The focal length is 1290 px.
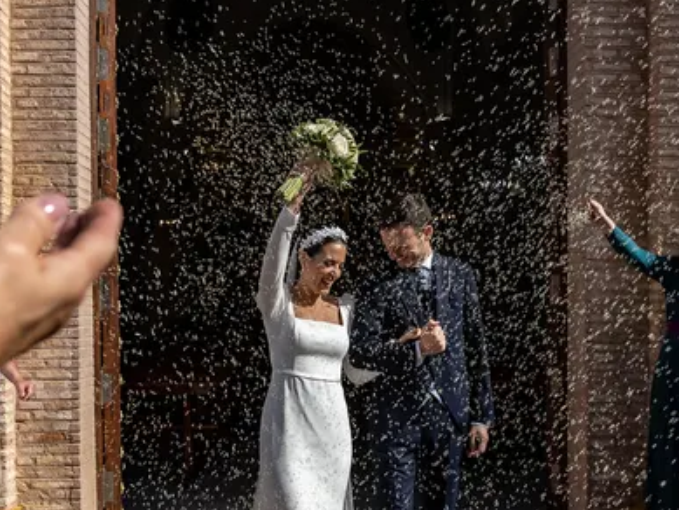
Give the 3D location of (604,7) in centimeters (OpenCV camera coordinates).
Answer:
(175, -163, 864)

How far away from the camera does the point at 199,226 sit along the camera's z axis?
15099 mm

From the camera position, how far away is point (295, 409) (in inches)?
233

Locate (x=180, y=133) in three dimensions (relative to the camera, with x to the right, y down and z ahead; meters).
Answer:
(-1.91, -1.45, 15.53)

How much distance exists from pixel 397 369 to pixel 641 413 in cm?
291

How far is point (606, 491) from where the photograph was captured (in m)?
8.48

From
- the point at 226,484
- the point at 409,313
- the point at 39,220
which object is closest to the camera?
the point at 39,220

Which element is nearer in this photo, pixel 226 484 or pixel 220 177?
pixel 226 484

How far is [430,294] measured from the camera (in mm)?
6212

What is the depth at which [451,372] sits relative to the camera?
6174 mm

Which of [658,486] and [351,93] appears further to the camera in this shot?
[351,93]

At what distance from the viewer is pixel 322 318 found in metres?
6.05

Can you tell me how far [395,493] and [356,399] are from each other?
6.90m

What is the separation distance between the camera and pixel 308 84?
16464 mm

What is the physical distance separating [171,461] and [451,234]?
514 cm

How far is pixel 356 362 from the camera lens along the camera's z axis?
614cm

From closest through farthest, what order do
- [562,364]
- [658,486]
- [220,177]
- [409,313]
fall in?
[409,313]
[658,486]
[562,364]
[220,177]

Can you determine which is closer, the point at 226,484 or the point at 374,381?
the point at 374,381

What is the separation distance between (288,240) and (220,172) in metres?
9.54

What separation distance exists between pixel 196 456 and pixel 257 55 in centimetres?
618

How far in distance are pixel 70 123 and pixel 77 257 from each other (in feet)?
25.3

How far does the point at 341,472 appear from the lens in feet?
19.8

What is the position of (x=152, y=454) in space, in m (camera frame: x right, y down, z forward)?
(-1.81, 1.94, 12.42)
